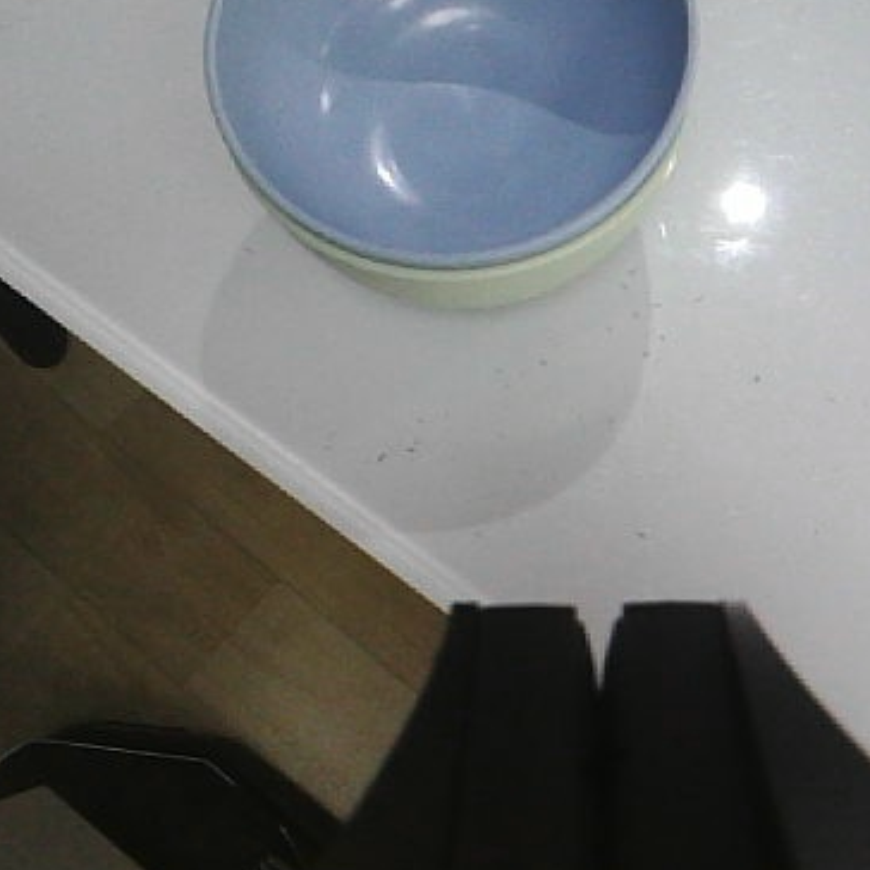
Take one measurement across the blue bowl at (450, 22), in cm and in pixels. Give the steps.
Actual size ≈ 13.4 cm
Edges: (206, 50), (691, 50)
Size in pixels = 691 - 206 = 485 px
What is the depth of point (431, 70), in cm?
38.2
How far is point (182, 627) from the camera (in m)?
1.107
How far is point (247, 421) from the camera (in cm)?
36.0
